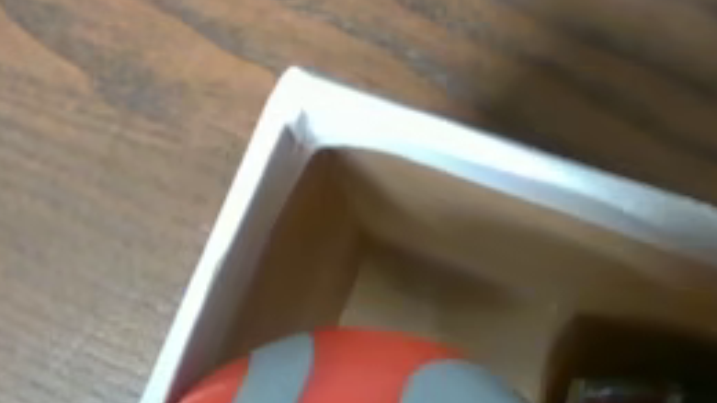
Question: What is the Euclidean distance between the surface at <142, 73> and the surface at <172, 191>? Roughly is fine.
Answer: roughly 0.03 meters

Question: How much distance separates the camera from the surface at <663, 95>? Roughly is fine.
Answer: roughly 0.18 meters

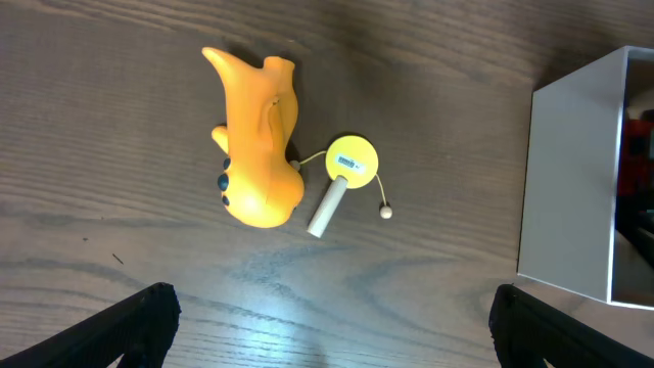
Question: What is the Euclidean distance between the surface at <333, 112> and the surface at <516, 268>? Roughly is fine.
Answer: roughly 0.24 meters

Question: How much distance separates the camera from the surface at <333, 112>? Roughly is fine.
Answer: roughly 0.33 meters

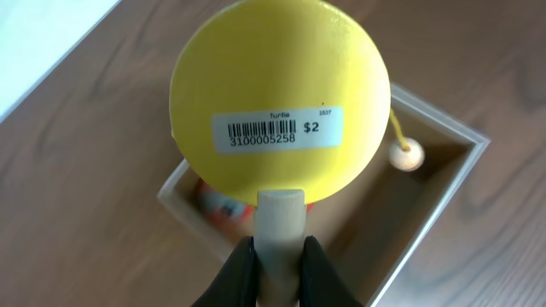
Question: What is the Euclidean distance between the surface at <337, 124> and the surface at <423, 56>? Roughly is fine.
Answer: roughly 0.33 meters

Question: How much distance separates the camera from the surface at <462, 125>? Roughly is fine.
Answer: roughly 0.31 meters

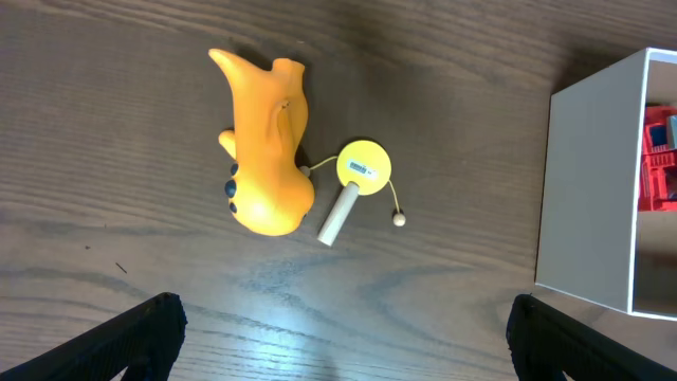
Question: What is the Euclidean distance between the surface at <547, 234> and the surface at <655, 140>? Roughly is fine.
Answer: roughly 0.12 meters

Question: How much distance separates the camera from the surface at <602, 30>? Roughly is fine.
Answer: roughly 0.35 meters

